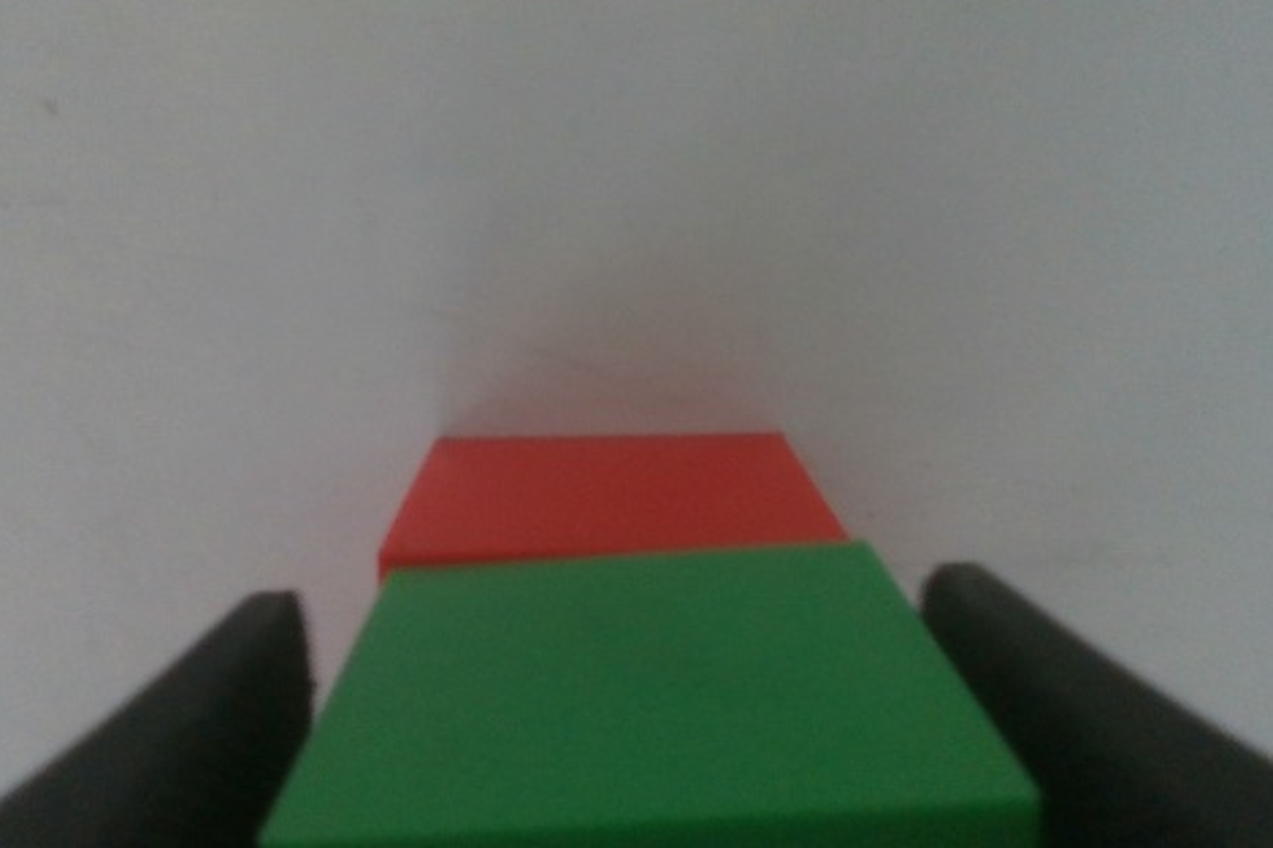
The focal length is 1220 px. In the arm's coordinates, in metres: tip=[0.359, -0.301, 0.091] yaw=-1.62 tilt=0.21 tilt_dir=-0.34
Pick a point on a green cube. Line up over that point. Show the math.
Green cube: at (645, 703)
Where the gripper would land: (596, 519)
Offset right in the image ≈ 0.000 m
Offset up in the image ≈ 0.010 m, after correcting for the viewing angle (in raw pixels, the point is below the landing spot)
Image right, in the arm's axes = (cos(yaw), sin(yaw)) = (cos(-1.62), sin(-1.62)) = (-0.049, -0.999)
Image up, in the arm's axes = (-sin(yaw), cos(yaw)) = (0.999, -0.049)
Move = offset right × image right + offset up × image up = 0.000 × (-0.049, -0.999) + 0.010 × (0.999, -0.049) = (0.010, 0.000) m
Goal = tip + move = (0.359, -0.301) + (0.010, 0.000) = (0.369, -0.301) m
Length of the move = √(0.010² + 0.000²) = 0.010 m
Lined up already (within 0.02 m)? 0.010 < 0.02, so yes
